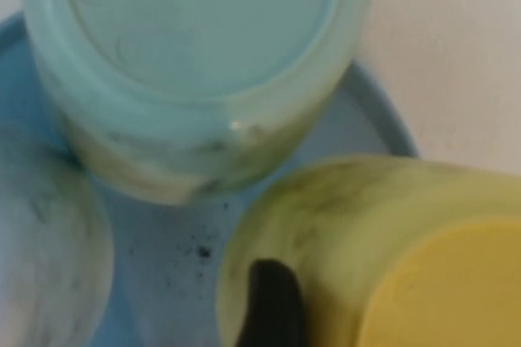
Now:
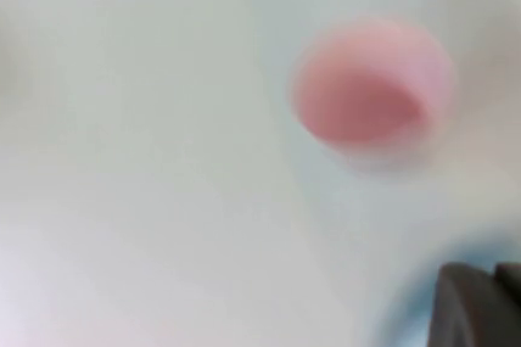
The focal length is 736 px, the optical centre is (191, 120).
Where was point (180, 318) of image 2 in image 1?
out of view
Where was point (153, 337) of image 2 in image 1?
out of view
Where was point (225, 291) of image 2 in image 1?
out of view
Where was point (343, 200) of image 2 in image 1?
out of view
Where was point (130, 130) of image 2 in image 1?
out of view
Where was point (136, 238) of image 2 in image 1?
out of view
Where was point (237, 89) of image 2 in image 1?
out of view
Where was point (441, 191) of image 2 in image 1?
out of view
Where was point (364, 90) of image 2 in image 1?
out of view
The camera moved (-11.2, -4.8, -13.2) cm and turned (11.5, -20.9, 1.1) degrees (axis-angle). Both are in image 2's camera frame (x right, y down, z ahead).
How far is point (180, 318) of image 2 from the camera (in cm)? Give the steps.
Same point in image 1: out of view, so can't triangulate
Estimated depth ~ 44.3 cm
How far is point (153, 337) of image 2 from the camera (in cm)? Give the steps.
Same point in image 1: out of view, so can't triangulate
Estimated depth ~ 44.3 cm
